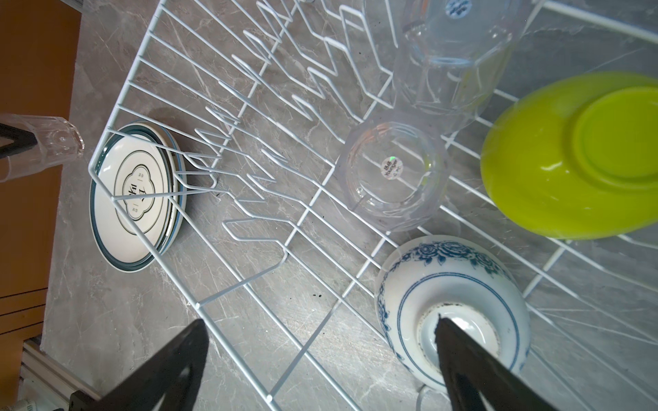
In this picture, how far from the camera is the patterned bowl at x=452, y=302?
15.1 cm.
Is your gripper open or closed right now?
My gripper is open, with its two dark fingers spread apart.
Compute the depth of the lime-green bowl at x=570, y=152 in camera coordinates.
13.5 cm.
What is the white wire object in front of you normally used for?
It is normally used for holding dishes while they drain and dry.
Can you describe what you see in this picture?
A white wire dish rack on a grey marbled surface holds clear cups, an upturned lime-green bowl and an upturned white bowl with blue patterns, with round white plates with dark green rims at the left and two dark gripper fingers at the bottom.
